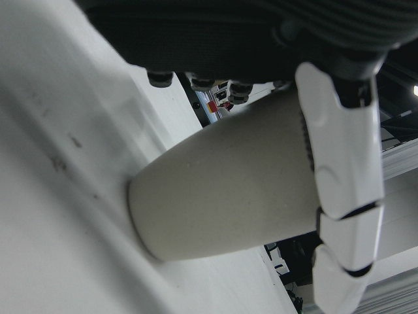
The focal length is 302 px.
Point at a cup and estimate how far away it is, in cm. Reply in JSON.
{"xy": [229, 190], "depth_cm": 13.0}
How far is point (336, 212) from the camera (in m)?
0.085
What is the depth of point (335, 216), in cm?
8.6
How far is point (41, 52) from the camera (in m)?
0.139
